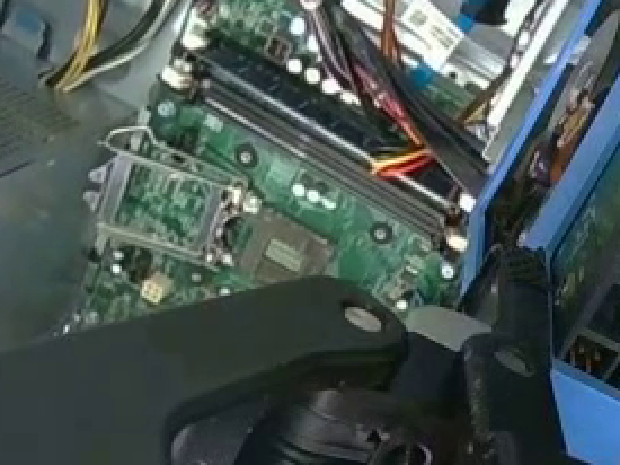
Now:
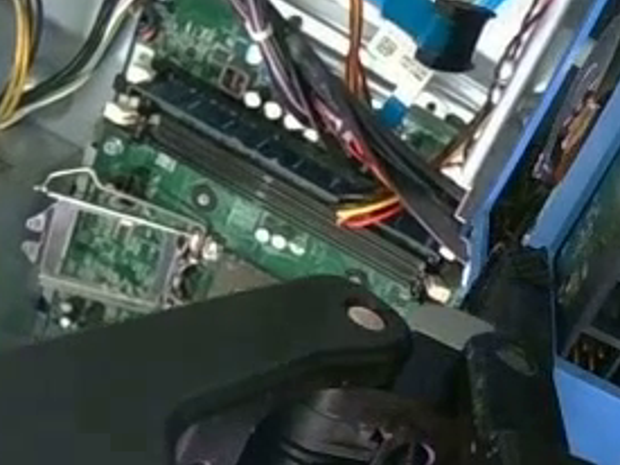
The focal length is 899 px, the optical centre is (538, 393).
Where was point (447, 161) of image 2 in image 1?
[470, 119]
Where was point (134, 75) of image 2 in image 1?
[190, 42]
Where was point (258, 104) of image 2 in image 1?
[299, 71]
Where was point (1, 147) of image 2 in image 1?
[68, 106]
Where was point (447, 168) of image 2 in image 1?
[470, 125]
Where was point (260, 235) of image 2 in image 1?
[296, 190]
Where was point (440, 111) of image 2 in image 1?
[460, 79]
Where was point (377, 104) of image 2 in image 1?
[408, 69]
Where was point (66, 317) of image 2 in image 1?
[117, 264]
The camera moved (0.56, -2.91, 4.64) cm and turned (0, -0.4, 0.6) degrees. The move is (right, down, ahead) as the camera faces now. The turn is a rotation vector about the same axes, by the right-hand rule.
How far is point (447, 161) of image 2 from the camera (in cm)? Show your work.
Match in image 1: (470, 119)
Lens distortion: small
Corrected for the turn = (470, 119) rotated by (0, 0.4, -0.6) degrees = (473, 120)
Parallax in y = 120 - 161 = -41 px
Pixels from centre = 120 - 393 = -273 px
Depth = (focal length * move down - pixels from centre * move ahead) / parallax = (899 * (-2.91) - (-273) * 4.64) / (-41) = (-2616.09 - (-1266.72)) / (-41) = -1349.37 / (-41) = 32.9 cm
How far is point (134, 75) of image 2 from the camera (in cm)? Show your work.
Match in image 1: (190, 42)
Lens distortion: small
Corrected for the turn = (190, 42) rotated by (0, 0.4, -0.6) degrees = (194, 47)
Parallax in x = 194 - 134 = 60 px
Pixels from centre = 194 - 538 = -344 px
Depth = (focal length * move right - pixels from centre * move ahead) / parallax = (899 * 0.56 - (-344) * 4.64) / 60 = (503.44 - (-1596.16)) / 60 = 2099.6 / 60 = 35.0 cm
